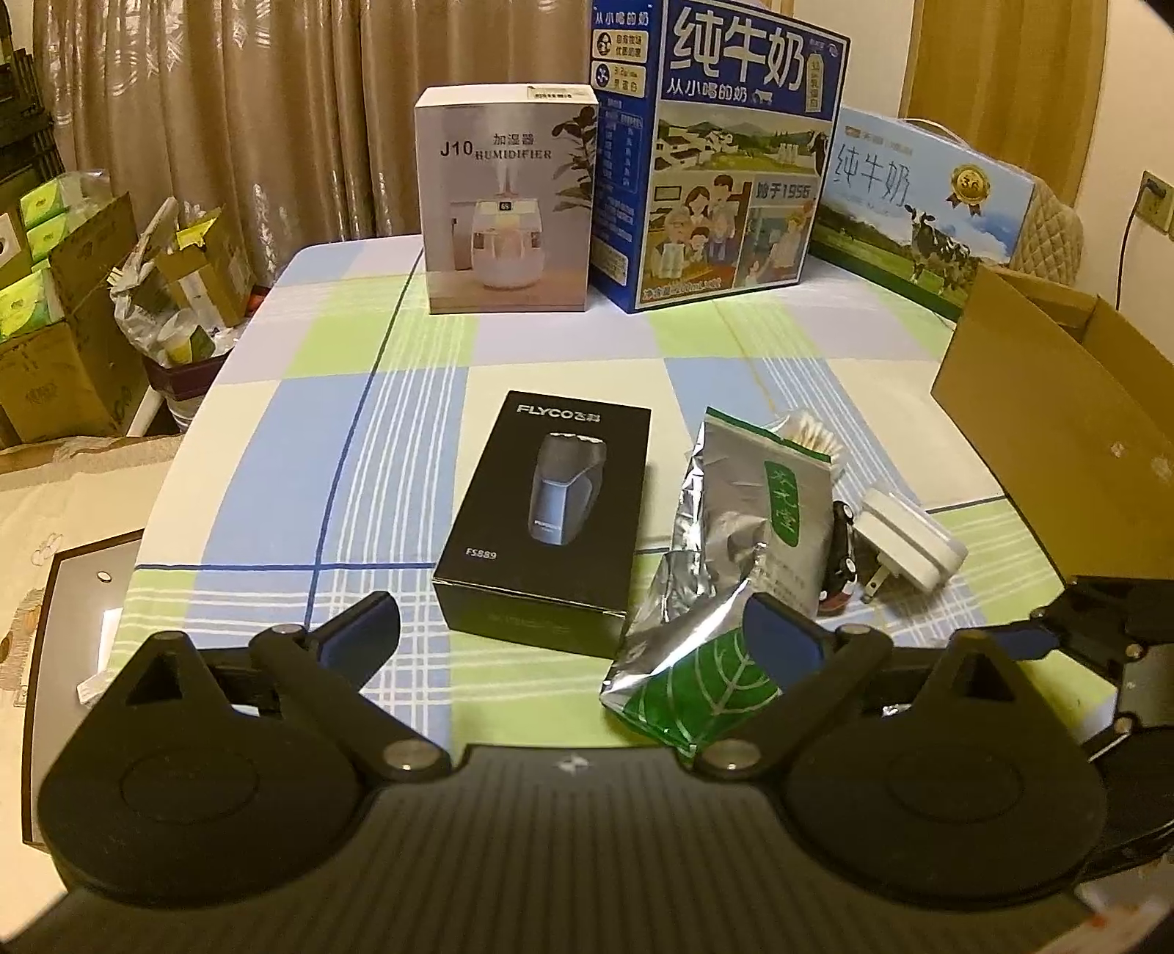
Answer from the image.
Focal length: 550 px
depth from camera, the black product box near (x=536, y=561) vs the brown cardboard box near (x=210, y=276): closer
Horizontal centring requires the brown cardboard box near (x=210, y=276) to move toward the right.
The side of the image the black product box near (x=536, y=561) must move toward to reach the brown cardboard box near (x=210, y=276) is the left.
